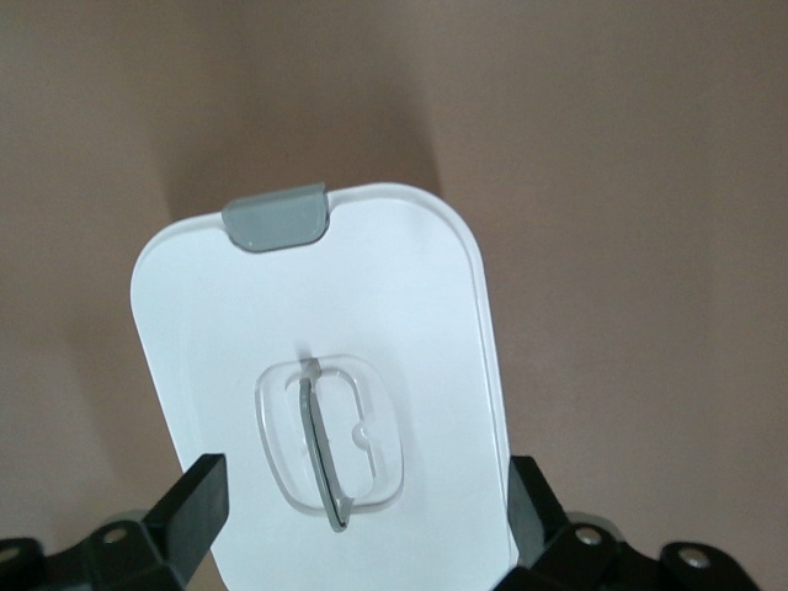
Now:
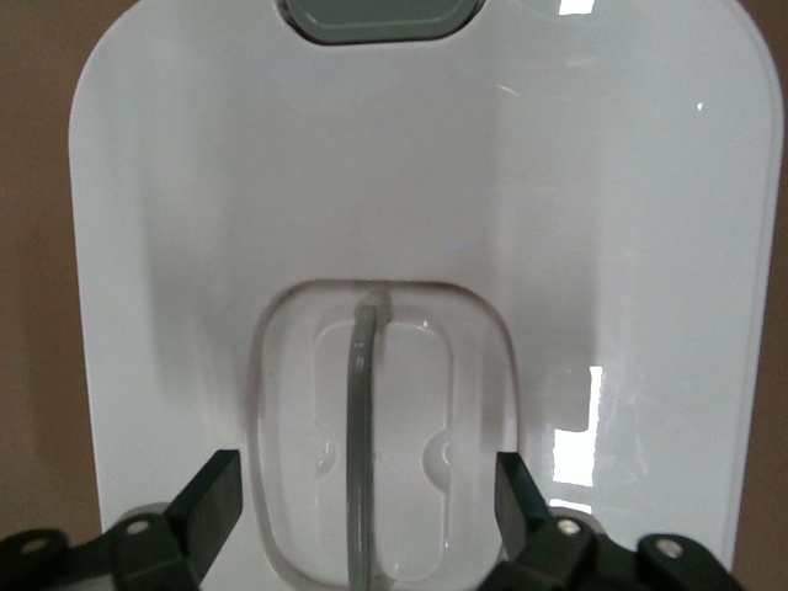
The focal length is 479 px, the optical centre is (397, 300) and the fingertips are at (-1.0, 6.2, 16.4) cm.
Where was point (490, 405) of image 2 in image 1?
[379, 405]
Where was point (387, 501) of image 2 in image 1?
[339, 460]
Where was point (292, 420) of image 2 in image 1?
[283, 430]
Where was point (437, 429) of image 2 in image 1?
[356, 421]
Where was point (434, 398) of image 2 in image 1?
[350, 407]
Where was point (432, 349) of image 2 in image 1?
[344, 385]
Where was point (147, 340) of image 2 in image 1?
[197, 406]
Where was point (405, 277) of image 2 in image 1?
[323, 355]
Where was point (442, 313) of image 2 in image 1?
[346, 366]
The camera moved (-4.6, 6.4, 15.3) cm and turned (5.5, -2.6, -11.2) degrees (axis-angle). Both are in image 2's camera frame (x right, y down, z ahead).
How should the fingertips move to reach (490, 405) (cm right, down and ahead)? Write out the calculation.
Match in image 1: (379, 405)
Lens distortion: small
With the camera's turn undone = (379, 405) rotated by (-5.5, 2.6, 11.2) degrees = (375, 450)
Shift in x = 375 - 490 = -115 px
Pixels from centre = 375 - 397 = -22 px
Depth = (focal length * move right - pixels from centre * move ahead) / shift = (479 * (-4.6) - (-22) * 15.3) / (-115) = (-2203.4 - (-336.6)) / (-115) = -1866.8 / (-115) = 16.2 cm
Right of the camera = (x - centre x) * depth / focal length = (490 - 397) * 16.2 / 479 = 3.1 cm
Down from the camera = (y - centre y) * depth / focal length = (405 - 300) * 16.2 / 479 = 3.6 cm
Offset = (right, down, depth) - fingertips = (3.1, 3.6, 16.2) - (-1.0, 6.2, 16.4) = (4.1, -2.6, -0.2) cm
Would the fingertips close on that exact spot? no
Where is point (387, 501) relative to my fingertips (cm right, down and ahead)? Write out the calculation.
Match in image 1: (339, 460)
Lens distortion: small
With the camera's turn undone = (339, 460) rotated by (-5.5, 2.6, 11.2) degrees = (324, 499)
Shift in x = 324 - 387 = -63 px
Pixels from centre = 324 - 397 = -73 px
Depth = (focal length * move right - pixels from centre * move ahead) / shift = (479 * (-4.6) - (-73) * 15.3) / (-63) = (-2203.4 - (-1116.9)) / (-63) = -1086.5 / (-63) = 17.2 cm
Right of the camera = (x - centre x) * depth / focal length = (387 - 397) * 17.2 / 479 = -0.4 cm
Down from the camera = (y - centre y) * depth / focal length = (501 - 300) * 17.2 / 479 = 7.2 cm
Offset = (right, down, depth) - fingertips = (-0.4, 7.2, 17.2) - (-1.0, 6.2, 16.4) = (0.6, 1.0, 0.8) cm
Would the fingertips close on that exact spot? maybe
